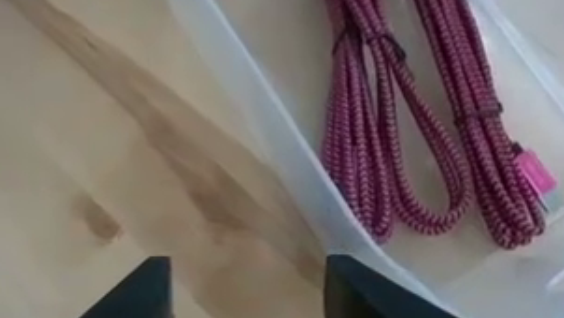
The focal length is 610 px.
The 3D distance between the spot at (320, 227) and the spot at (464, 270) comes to 5.7 cm.
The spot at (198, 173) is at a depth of 23.6 cm.
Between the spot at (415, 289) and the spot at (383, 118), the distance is 6.5 cm.
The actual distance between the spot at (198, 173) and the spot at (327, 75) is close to 6.8 cm.
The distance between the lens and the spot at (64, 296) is 21.3 cm.
